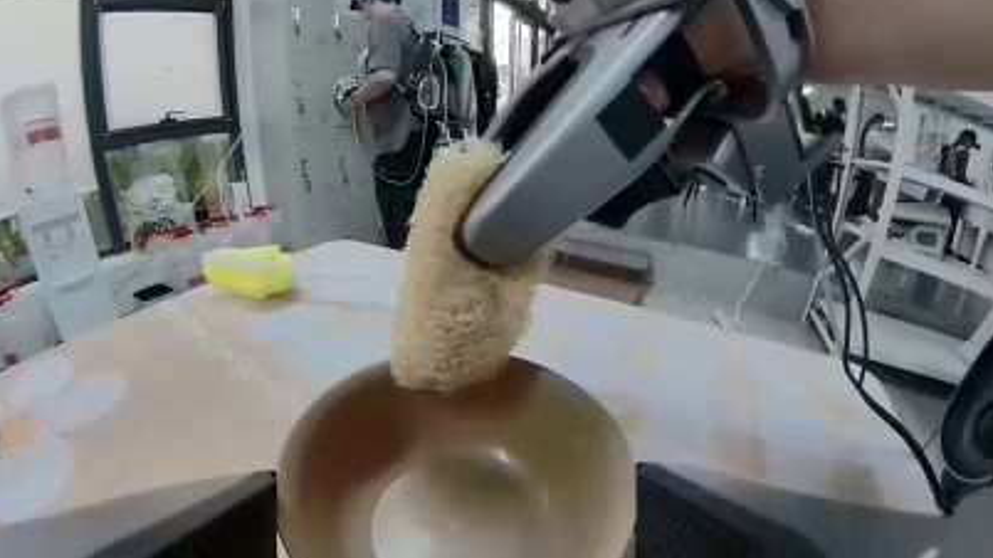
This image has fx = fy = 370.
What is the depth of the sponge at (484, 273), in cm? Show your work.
True size: about 5.2 cm
Opposite edges: (402, 255), (537, 285)
Apparent size = sqrt((537 - 402)^2 + (285 - 255)^2) = 138 px
Distance = focal length * true size / apparent size = 370 * 5.2 / 138 = 13.9 cm
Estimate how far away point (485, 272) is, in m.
0.132
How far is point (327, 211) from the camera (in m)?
2.264
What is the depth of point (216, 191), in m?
2.165
